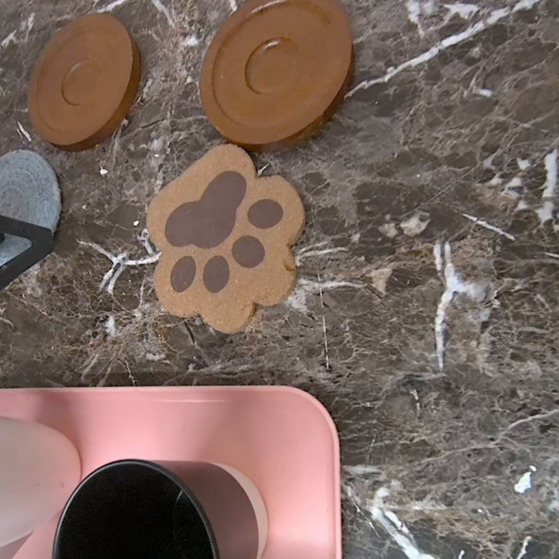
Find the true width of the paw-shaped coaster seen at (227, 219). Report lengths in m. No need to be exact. About 0.12 metres
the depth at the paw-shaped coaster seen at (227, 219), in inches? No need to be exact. About 13 inches
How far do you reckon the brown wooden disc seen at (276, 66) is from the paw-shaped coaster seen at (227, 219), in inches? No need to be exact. About 4 inches
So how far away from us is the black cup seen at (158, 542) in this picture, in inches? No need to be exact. About 11 inches
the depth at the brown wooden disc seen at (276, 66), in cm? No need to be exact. About 32 centimetres
